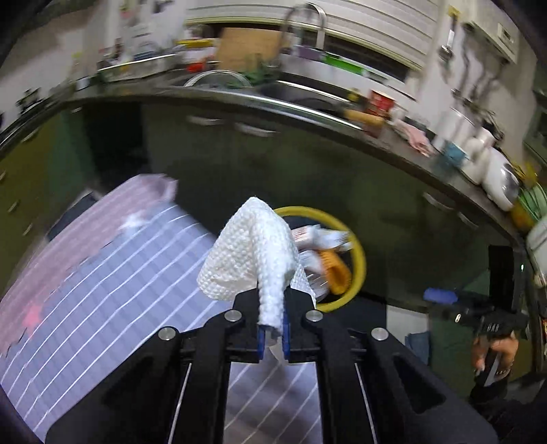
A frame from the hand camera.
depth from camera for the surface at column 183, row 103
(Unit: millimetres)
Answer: 557
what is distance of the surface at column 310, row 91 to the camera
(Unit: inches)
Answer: 31.4
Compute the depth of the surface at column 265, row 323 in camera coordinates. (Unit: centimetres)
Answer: 7.1
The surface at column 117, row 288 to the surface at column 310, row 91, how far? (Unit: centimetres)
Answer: 97.2
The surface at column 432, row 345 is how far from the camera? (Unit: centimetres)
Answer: 78.4
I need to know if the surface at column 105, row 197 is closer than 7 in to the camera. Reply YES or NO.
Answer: NO
